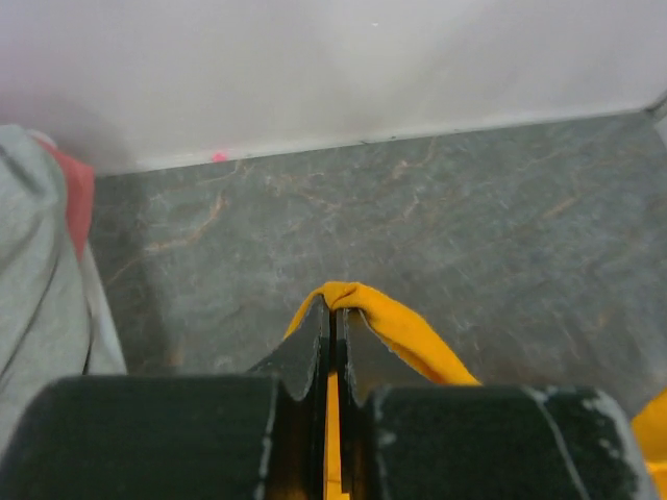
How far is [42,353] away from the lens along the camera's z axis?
0.362 metres

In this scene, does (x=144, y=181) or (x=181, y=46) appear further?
(x=144, y=181)

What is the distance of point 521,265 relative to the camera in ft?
1.950

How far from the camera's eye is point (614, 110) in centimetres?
72.8

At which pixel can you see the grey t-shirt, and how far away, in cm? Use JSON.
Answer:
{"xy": [26, 260], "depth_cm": 34.6}

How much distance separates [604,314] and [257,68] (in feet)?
1.889

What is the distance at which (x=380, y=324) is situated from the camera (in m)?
0.133

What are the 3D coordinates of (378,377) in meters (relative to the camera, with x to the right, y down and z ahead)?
(0.007, 0.024, 0.077)

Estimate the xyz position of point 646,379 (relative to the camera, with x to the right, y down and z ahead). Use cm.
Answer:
(42.2, 17.6, 55.4)

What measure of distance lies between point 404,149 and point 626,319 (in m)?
0.410

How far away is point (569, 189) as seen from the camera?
65.6 centimetres

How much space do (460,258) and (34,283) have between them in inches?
19.57

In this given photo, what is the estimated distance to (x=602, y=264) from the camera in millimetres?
613

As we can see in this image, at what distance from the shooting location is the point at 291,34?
0.439m

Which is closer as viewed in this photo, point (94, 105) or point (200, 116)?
point (94, 105)

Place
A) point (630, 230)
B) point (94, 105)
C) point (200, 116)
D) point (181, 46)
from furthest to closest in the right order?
point (630, 230) → point (200, 116) → point (94, 105) → point (181, 46)

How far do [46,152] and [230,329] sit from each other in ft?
0.883

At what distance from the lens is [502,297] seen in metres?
0.572
